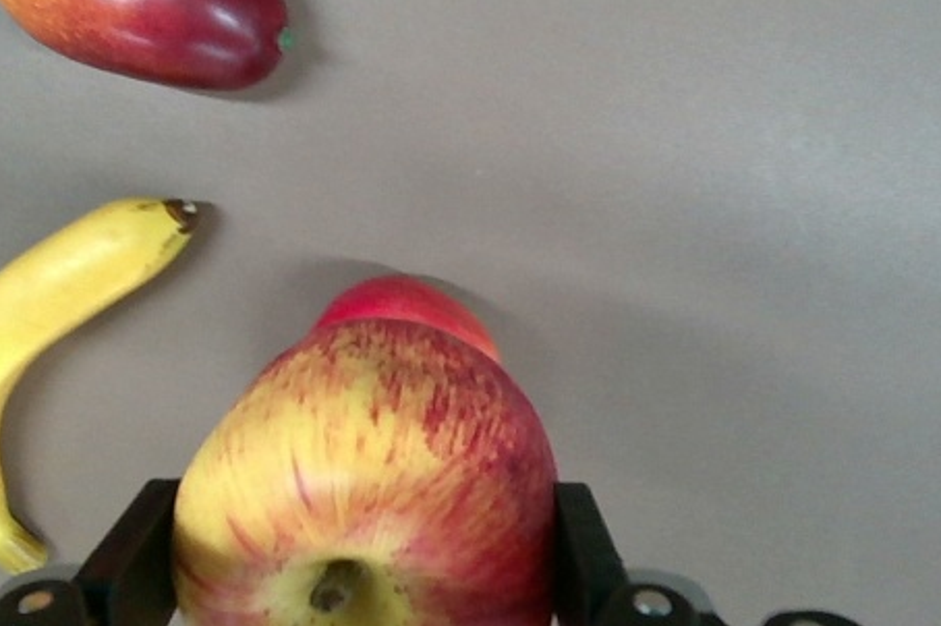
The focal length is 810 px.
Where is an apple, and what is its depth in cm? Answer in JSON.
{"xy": [361, 537], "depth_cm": 12.3}
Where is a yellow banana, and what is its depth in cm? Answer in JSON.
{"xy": [123, 243], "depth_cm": 31.4}
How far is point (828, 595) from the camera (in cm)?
38.1
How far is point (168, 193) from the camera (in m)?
0.35
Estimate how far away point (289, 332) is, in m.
0.36
